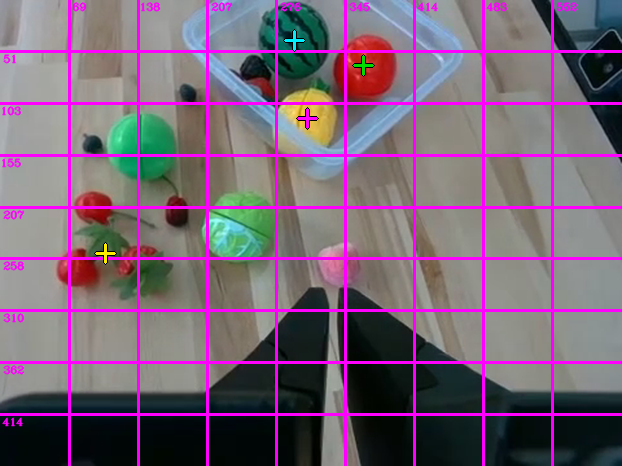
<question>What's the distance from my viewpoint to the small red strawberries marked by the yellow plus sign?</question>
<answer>around 30.4cm</answer>
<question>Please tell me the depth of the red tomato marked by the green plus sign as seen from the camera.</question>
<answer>around 34.8cm</answer>
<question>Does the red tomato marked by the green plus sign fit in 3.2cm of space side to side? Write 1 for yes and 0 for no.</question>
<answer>0</answer>
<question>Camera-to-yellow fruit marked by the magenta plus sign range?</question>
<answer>around 31.7cm</answer>
